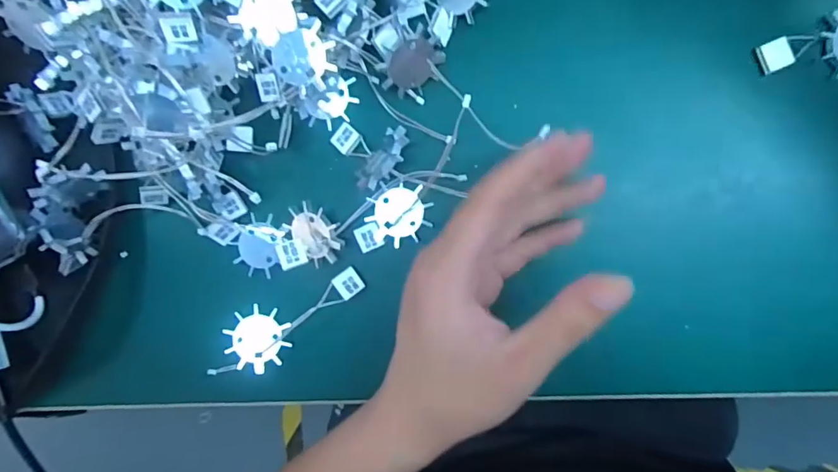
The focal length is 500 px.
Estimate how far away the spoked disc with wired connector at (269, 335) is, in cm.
31.3
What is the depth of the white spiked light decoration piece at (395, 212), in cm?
30.4
